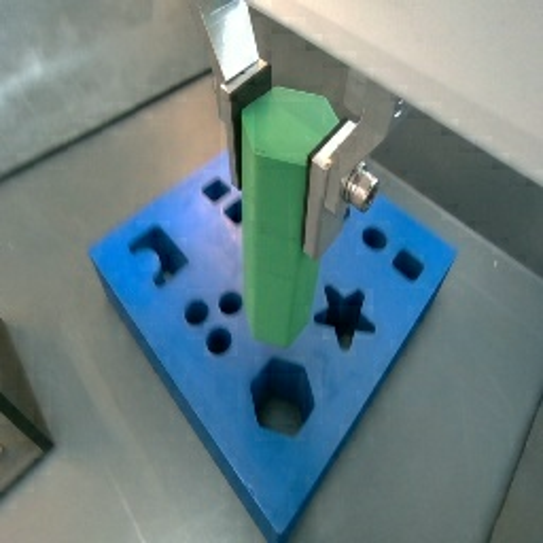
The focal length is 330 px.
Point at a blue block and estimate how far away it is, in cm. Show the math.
Pixel: (274, 421)
Edge pixels: (108, 234), (370, 396)
Apparent span = √((370 − 108)² + (396 − 234)²) = 308 px
Real span ≈ 23.8 cm
Distance from the camera = focal length × real span / apparent span = 330 × 23.8 / 308 = 25.5 cm
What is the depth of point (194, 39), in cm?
54.2
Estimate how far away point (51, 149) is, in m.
0.439
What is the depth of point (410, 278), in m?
0.296
